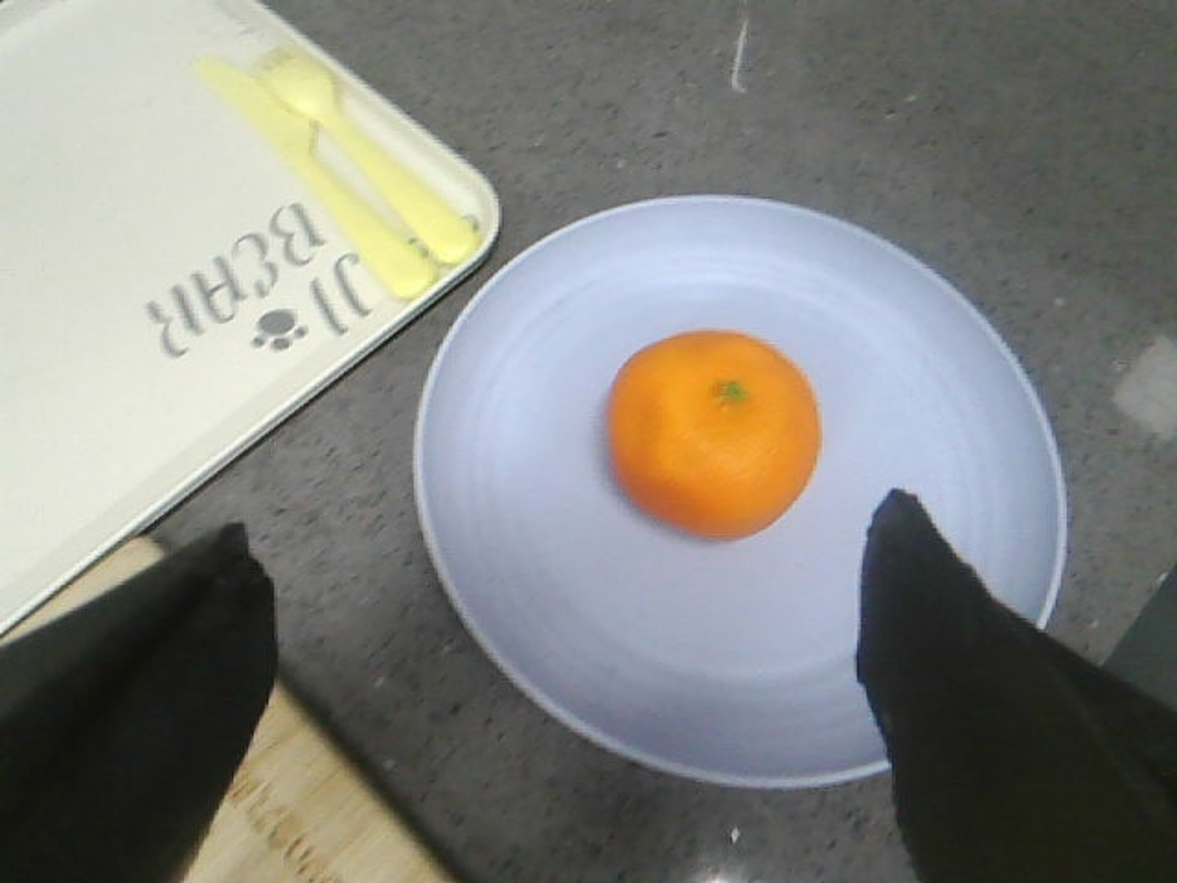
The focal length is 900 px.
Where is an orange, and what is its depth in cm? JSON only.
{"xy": [712, 414], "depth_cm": 28.3}
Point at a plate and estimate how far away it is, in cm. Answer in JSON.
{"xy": [685, 652], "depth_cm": 30.6}
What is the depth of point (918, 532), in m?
0.100
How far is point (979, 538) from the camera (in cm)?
32.1
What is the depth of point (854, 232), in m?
0.359
